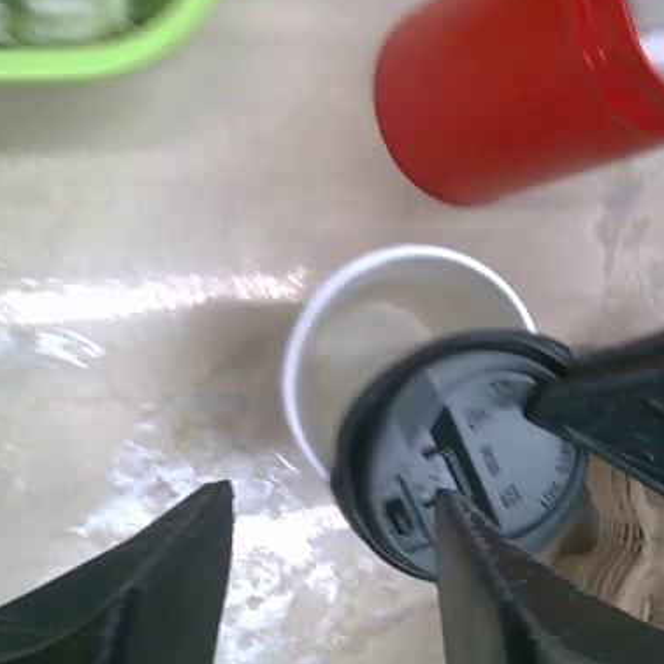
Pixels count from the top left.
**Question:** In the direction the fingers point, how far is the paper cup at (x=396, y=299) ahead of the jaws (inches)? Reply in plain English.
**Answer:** Along the tool axis, the paper cup at (x=396, y=299) sits beyond the tool tip by 4.3 in.

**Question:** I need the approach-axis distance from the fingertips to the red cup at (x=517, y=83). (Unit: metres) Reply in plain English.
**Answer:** Along the gripper's pointing direction, the red cup at (x=517, y=83) lies ahead of the fingertips by 0.179 m.

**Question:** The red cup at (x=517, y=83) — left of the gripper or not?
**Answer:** no

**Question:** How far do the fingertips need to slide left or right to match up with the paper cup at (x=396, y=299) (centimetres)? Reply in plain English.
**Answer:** The off-center distance of the paper cup at (x=396, y=299) from the gripper centerline is 1.9 cm right.

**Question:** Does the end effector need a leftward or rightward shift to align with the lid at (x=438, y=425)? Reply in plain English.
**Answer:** With the gripper as reference, the lid at (x=438, y=425) sits to the right.

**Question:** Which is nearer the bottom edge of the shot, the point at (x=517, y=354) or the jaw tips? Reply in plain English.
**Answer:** The jaw tips are nearer the bottom of the shot than the point at (x=517, y=354).

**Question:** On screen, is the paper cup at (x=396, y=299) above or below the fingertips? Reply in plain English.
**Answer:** In the 2D image, the paper cup at (x=396, y=299) is above the fingertips.

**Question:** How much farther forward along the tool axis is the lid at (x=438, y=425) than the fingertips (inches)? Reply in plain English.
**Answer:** The remaining forward travel before the fingers are even with the lid at (x=438, y=425) is 2.2 in.

